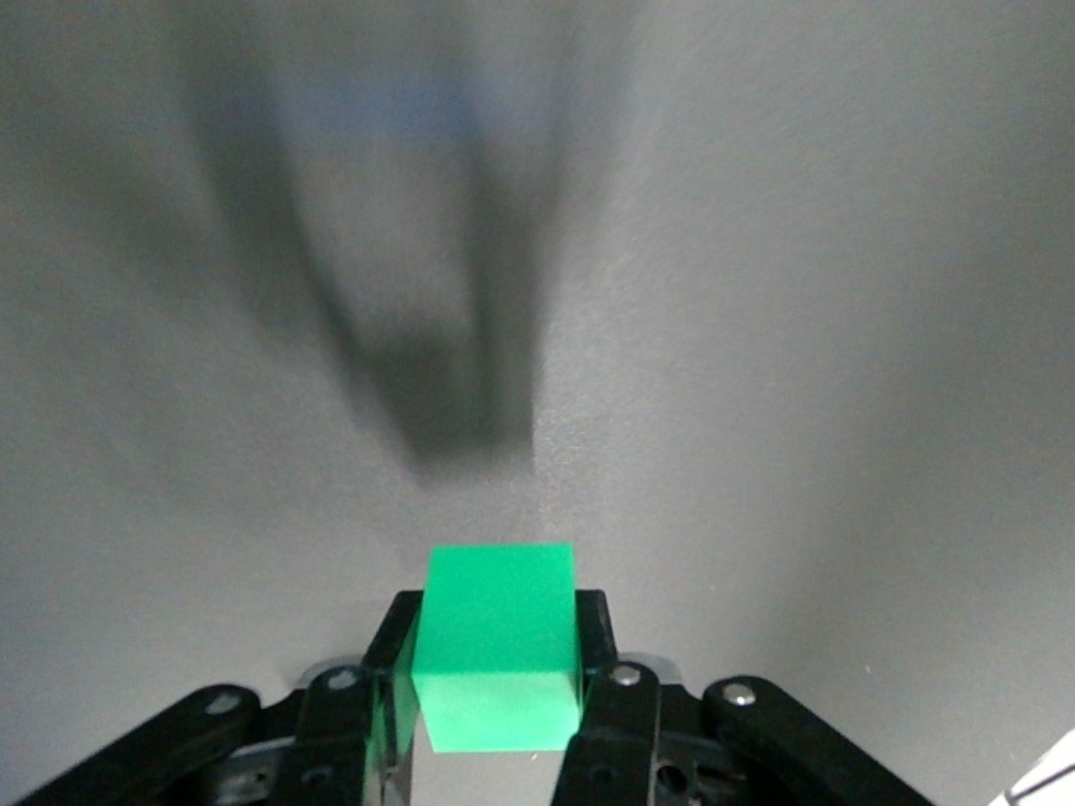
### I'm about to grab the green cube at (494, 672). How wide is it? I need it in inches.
~1.3 in.

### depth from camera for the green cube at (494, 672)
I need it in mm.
~132 mm.

